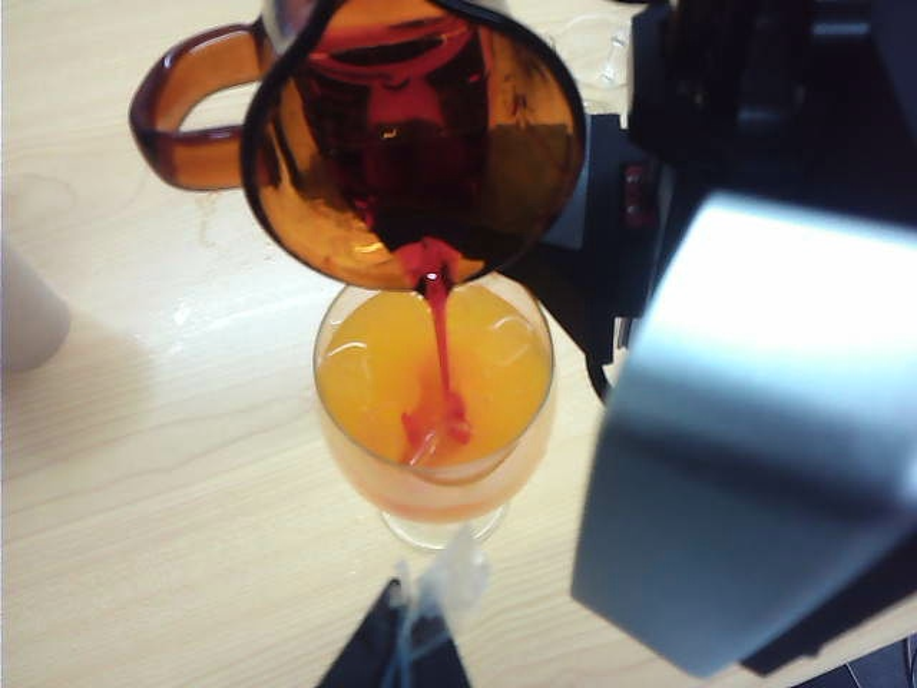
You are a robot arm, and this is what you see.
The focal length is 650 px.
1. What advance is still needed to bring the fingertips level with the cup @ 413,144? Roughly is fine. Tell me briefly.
61 millimetres or so.
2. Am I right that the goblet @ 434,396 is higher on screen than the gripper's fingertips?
Yes.
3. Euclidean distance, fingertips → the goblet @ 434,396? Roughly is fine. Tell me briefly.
Close to 95 millimetres.
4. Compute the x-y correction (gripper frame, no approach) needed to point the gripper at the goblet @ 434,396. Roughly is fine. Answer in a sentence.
It's 2 millimetres left and 24 millimetres down in the gripper's frame.
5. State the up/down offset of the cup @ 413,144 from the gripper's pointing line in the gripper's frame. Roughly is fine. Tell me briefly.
Around 53 millimetres up, I think.
